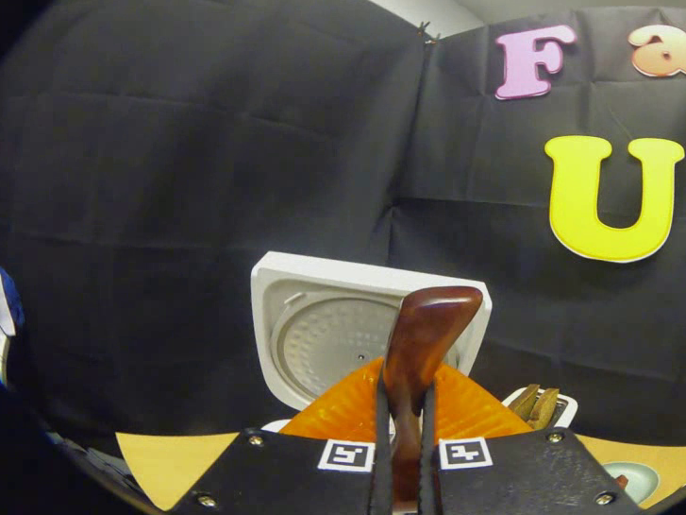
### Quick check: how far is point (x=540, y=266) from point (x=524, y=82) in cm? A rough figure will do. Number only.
66

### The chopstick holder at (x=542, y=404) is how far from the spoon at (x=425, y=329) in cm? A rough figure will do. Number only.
41

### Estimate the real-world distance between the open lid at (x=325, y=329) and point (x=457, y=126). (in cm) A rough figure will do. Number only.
93

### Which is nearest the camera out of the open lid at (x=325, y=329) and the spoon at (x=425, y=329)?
spoon

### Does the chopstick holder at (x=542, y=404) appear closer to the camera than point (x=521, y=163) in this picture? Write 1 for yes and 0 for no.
1

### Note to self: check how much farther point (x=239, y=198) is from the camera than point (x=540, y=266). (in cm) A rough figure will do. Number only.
29

